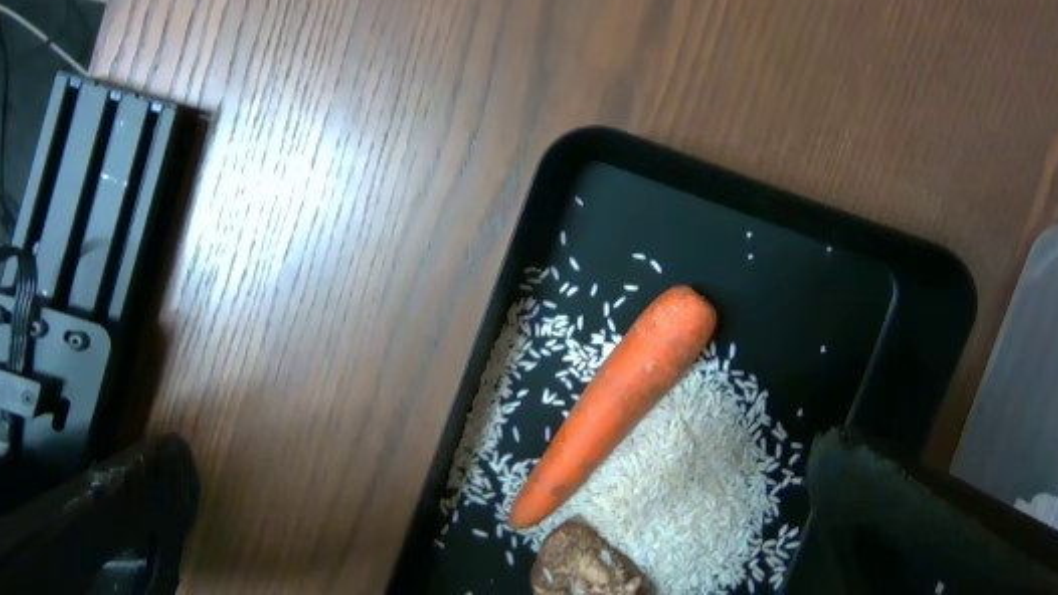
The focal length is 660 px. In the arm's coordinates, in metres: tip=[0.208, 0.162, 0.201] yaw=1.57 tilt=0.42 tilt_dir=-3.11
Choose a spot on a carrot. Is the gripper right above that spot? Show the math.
Carrot: pixel (656, 352)
Going straight down, the gripper lands at: (507, 294)
Gap right in the picture ≈ 0.064 m
Gap up in the picture ≈ -0.022 m
Picture right, in the arm's axes = (cos(yaw), sin(yaw)) = (cos(1.57), sin(1.57)) = (0.001, 1.000)
Picture up, in the arm's axes = (-sin(yaw), cos(yaw)) = (-1.000, 0.001)
Move = gap right · picture right + gap up · picture up = 0.064 · (0.001, 1.000) + (-0.022) · (-1.000, 0.001) = (0.022, 0.064) m
Goal = tip + move = (0.208, 0.162) + (0.022, 0.064) = (0.230, 0.226) m
Length of the move = √(0.022² + 0.064²) = 0.068 m
Lined up (within 0.02 m)? 0.068 ≥ 0.02, so no
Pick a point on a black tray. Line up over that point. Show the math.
Black tray: pixel (845, 300)
Going straight down, the gripper lands at: (507, 294)
Gap right in the picture ≈ 0.155 m
Gap up in the picture ≈ -0.002 m
Picture right, in the arm's axes = (cos(yaw), sin(yaw)) = (cos(1.57), sin(1.57)) = (0.001, 1.000)
Picture up, in the arm's axes = (-sin(yaw), cos(yaw)) = (-1.000, 0.001)
Move = gap right · picture right + gap up · picture up = 0.155 · (0.001, 1.000) + (-0.002) · (-1.000, 0.001) = (0.002, 0.155) m
Goal = tip + move = (0.208, 0.162) + (0.002, 0.155) = (0.210, 0.317) m
Length of the move = √(0.002² + 0.155²) = 0.155 m
Lined up before moving (within 0.02 m)? 0.155 ≥ 0.02, so no
